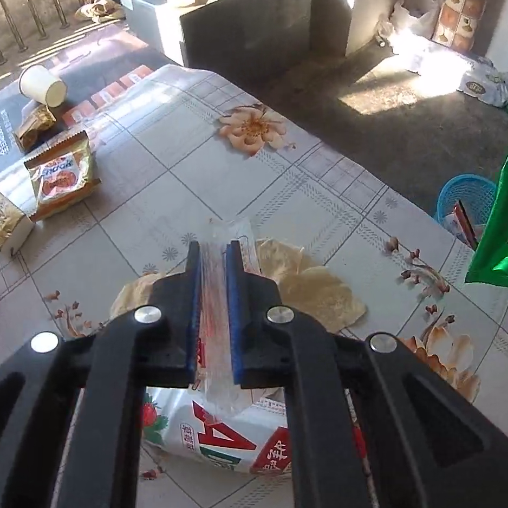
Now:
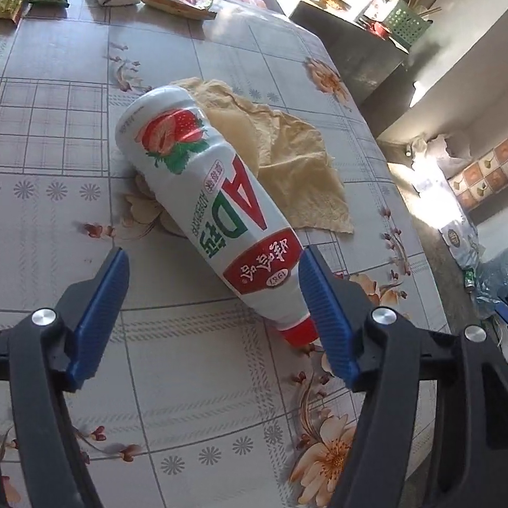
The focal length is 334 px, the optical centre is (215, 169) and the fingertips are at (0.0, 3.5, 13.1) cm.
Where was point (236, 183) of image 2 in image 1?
[209, 430]
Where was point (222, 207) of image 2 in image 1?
[211, 455]
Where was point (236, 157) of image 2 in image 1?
[196, 407]
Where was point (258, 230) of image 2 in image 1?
[250, 453]
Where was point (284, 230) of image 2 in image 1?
[274, 434]
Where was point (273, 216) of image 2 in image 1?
[258, 431]
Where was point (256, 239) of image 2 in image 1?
[253, 459]
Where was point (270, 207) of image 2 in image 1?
[251, 425]
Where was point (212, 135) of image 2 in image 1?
[164, 402]
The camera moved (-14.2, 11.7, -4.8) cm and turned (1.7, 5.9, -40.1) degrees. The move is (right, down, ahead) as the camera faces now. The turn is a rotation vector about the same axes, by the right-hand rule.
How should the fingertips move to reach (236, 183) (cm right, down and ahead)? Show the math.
Match in image 1: (209, 430)
Lens distortion: too large to triangulate
Depth by eye ≈ 20.3 cm
Right of the camera = (x − centre x) × depth ÷ focal length = (236 − 215) × 20.3 ÷ 334 = 1.3 cm
Down from the camera = (y − centre y) × depth ÷ focal length = (183 − 169) × 20.3 ÷ 334 = 0.9 cm
From the fingertips = (right, down, depth) − fingertips = (1.3, 0.9, 20.3) − (0.0, 3.5, 13.1) = (1.3, -2.6, 7.2) cm
Would the fingertips close on that exact spot? no
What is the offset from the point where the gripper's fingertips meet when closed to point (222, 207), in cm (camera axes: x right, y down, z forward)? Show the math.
Match in image 1: (211, 455)
Lens distortion: too large to triangulate
Depth by eye ≈ 19.4 cm
Right of the camera = (x − centre x) × depth ÷ focal length = (222 − 215) × 19.4 ÷ 334 = 0.4 cm
Down from the camera = (y − centre y) × depth ÷ focal length = (207 − 169) × 19.4 ÷ 334 = 2.2 cm
From the fingertips = (right, down, depth) − fingertips = (0.4, 2.2, 19.4) − (0.0, 3.5, 13.1) = (0.4, -1.3, 6.3) cm
Would the fingertips close on that exact spot? no
